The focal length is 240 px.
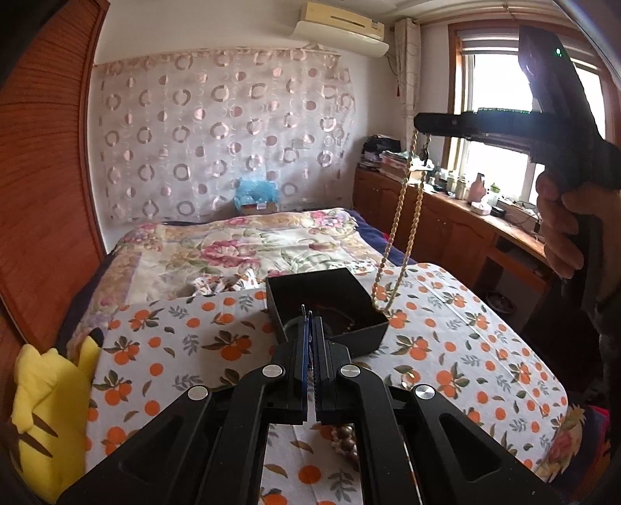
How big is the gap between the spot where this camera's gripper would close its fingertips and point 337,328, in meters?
0.213

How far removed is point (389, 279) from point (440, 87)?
82.64 inches

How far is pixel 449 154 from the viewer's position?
1.612 metres

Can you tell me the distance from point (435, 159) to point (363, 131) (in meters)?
0.750

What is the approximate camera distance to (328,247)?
3.847 feet

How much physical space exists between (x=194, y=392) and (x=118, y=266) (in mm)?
1098

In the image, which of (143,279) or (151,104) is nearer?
(143,279)

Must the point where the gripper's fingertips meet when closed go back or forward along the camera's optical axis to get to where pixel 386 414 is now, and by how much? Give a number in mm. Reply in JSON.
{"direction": "back", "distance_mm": 76}

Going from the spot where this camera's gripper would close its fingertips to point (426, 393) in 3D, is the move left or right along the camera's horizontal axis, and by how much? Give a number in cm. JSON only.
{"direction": "right", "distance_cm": 3.8}

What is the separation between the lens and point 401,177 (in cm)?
170.5

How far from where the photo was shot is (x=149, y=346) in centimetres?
26.3

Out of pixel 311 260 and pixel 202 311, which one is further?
pixel 311 260

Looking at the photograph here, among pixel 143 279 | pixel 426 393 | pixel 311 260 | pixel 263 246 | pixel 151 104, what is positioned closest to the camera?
pixel 426 393

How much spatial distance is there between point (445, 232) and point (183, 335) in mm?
1562

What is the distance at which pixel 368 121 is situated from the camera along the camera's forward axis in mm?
1999

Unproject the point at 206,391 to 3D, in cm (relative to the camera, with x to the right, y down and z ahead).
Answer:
(-3.4, 4.2, 6.5)

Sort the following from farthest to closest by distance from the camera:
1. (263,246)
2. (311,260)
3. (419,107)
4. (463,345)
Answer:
(419,107) > (263,246) > (311,260) > (463,345)

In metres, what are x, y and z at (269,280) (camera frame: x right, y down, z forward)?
(-0.058, 0.023, 0.333)

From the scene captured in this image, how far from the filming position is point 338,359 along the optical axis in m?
0.088

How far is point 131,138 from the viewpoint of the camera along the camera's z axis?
1321mm

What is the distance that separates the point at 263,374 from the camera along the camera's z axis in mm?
75

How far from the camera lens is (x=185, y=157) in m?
1.609

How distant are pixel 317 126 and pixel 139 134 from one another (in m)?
1.540

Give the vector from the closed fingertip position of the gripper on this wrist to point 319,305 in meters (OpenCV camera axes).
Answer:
(0.015, 0.029, 0.238)

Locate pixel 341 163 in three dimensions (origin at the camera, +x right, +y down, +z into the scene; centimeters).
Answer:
(30.3, -96.0, 212.7)

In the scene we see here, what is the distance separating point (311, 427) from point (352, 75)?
2.468 meters
